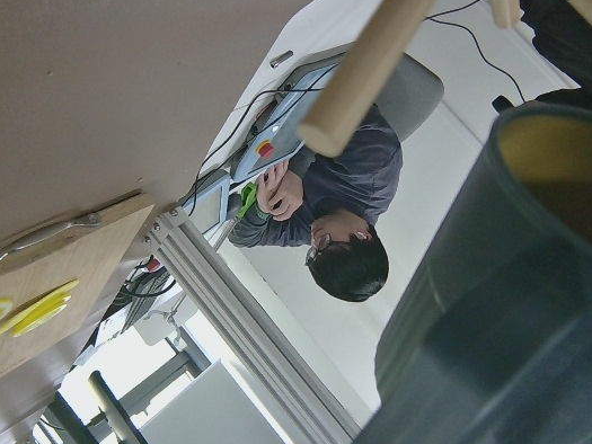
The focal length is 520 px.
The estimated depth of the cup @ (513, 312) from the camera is 5 in.
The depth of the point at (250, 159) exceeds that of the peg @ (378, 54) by 34 in.
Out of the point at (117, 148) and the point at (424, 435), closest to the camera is the point at (424, 435).
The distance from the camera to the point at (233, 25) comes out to 14 in.
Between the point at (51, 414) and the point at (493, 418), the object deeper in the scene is the point at (51, 414).
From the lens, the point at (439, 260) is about 5 in away.
